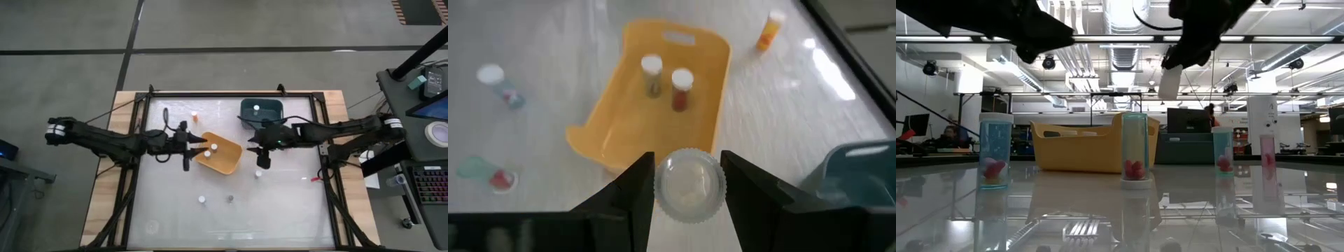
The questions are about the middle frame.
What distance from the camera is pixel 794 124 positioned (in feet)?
1.047

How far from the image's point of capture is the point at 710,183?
8.9 cm

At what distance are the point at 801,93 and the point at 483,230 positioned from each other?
0.390 meters

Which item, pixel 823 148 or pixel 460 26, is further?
pixel 460 26

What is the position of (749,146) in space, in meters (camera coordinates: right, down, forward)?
(0.103, 0.029, 0.300)

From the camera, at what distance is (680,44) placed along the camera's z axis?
1.042ft

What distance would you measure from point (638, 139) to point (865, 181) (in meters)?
0.287

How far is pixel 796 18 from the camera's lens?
436mm

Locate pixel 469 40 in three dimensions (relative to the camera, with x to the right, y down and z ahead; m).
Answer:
(-0.342, -0.142, 0.383)

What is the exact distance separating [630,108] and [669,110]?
2.12 inches

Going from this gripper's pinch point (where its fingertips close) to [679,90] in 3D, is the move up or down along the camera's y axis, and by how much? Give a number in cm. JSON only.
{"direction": "up", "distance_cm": 6.0}

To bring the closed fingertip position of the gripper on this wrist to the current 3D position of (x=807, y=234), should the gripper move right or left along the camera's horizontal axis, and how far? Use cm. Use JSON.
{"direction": "right", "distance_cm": 2.0}

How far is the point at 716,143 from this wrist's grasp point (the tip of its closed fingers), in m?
0.200

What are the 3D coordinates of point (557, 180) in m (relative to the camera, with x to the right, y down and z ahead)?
(-0.137, 0.067, 0.272)

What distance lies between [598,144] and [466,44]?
31.5 centimetres

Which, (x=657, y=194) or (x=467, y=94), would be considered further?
(x=467, y=94)

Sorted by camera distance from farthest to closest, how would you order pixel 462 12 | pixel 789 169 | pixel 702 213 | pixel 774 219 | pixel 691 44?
pixel 462 12, pixel 691 44, pixel 789 169, pixel 702 213, pixel 774 219

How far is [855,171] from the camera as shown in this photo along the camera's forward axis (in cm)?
28.2

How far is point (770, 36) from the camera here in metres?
0.368

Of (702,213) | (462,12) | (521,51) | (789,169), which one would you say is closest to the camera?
(702,213)

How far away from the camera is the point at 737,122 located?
0.319 m

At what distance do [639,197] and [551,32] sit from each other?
42.7cm

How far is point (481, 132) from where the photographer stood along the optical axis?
0.300 m

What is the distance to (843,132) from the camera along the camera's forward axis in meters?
0.314

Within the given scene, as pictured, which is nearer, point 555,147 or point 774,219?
point 774,219

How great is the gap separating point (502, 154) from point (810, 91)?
0.442m

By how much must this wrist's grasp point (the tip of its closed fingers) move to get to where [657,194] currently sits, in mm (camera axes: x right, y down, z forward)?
(-16, 9, -19)
